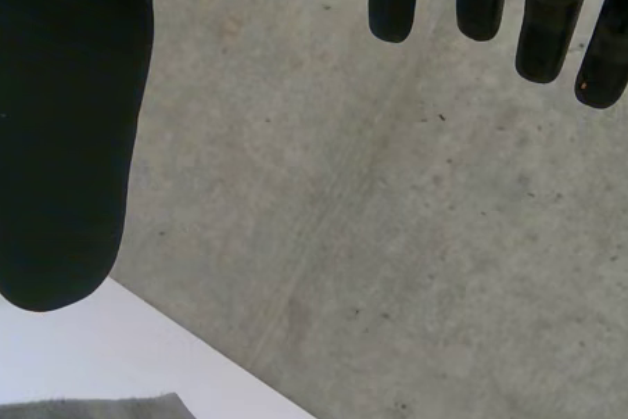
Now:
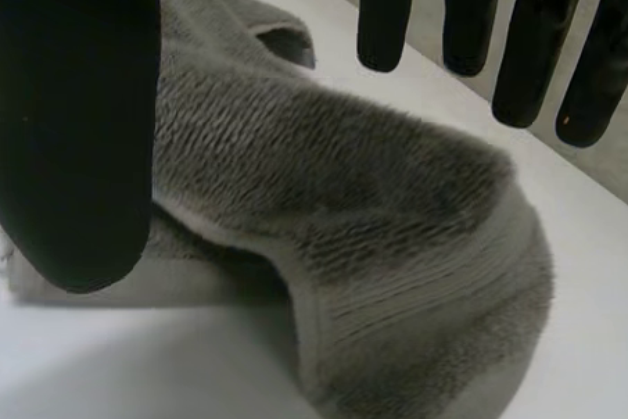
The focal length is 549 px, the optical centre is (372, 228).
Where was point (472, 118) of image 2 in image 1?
[216, 399]
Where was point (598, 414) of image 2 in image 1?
out of view
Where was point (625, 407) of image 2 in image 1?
out of view
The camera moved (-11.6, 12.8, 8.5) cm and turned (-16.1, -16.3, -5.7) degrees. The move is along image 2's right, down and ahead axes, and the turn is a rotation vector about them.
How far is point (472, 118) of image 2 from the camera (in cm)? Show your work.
Match in image 1: (216, 399)
Lens distortion: small
Corrected for the turn = (216, 399) rotated by (16.1, 16.3, 5.7) degrees = (373, 228)
Parallax in y = 228 − 118 = 110 px
Pixels from centre = 228 − 228 = 0 px
Depth = (focal length × move down − pixels from centre × move ahead) ÷ parallax = (549 × 12.8 − 0 × 8.5) ÷ 110 = (7027.2 − 0) ÷ 110 = 7027.2 ÷ 110 = 63.9 cm
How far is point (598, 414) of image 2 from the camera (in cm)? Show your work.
Match in image 1: out of view, so can't triangulate
Estimated depth ≈ 37.0 cm
